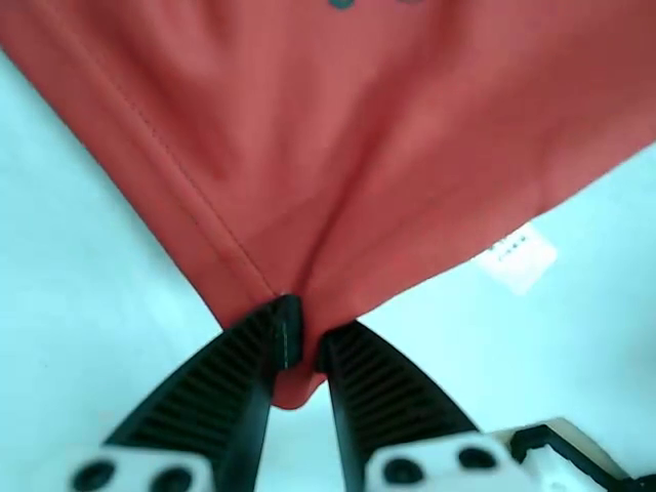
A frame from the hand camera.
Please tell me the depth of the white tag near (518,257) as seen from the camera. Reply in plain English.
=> Seen from the camera, the white tag near (518,257) lies at a depth of 0.165 m.
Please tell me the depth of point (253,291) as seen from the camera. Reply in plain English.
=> Seen from the camera, point (253,291) lies at a depth of 0.141 m.
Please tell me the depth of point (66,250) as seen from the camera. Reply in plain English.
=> Seen from the camera, point (66,250) lies at a depth of 0.159 m.
